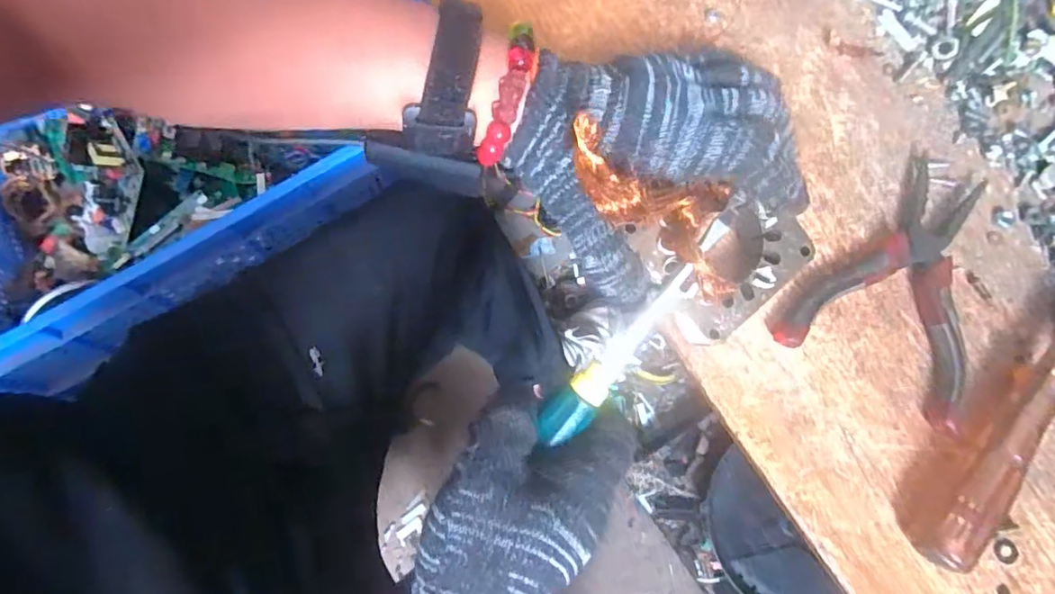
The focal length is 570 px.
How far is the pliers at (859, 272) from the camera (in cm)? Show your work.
Edges: (913, 155), (946, 426)
Actual size across the view ≈ 15.3 cm
Size in the image = √((946 - 913)² + (426 - 155)²) = 273 px
Distance from the camera = focal length · actual size / size in the image = 570 · 15.3 / 273 = 31.9 cm
